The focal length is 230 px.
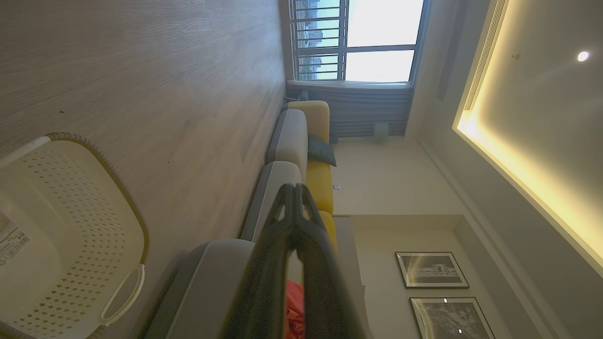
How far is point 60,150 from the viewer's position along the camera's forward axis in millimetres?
340

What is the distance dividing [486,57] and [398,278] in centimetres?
311.3

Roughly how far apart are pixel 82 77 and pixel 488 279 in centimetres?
350.0

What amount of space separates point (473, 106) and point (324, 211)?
2.882m

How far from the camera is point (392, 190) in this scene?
3.261 metres

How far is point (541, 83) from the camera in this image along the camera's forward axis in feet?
7.700

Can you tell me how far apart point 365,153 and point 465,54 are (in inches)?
84.03

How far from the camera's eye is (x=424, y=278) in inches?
101.62

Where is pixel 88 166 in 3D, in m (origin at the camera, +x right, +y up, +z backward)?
(-0.352, -0.008, -0.375)

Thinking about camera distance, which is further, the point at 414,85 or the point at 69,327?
the point at 414,85

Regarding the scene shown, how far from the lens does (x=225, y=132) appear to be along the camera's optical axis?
1284mm

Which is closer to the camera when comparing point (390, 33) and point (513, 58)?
point (513, 58)

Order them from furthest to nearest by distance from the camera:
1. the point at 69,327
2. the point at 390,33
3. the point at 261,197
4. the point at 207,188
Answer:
the point at 390,33, the point at 261,197, the point at 207,188, the point at 69,327

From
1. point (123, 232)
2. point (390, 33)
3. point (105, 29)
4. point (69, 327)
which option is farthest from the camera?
point (390, 33)

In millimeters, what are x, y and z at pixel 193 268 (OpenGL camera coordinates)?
(-333, -339, -722)

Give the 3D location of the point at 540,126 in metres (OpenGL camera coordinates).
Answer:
(2.619, 0.383, -2.365)

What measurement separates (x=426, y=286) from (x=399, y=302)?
393 millimetres

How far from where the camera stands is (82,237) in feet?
1.439

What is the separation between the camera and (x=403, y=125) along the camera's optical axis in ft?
14.633

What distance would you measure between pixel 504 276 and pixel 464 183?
4.905 ft

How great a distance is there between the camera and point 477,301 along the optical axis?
89.64 inches

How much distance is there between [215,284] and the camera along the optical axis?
0.671 m

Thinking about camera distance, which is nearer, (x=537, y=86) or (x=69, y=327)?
(x=69, y=327)
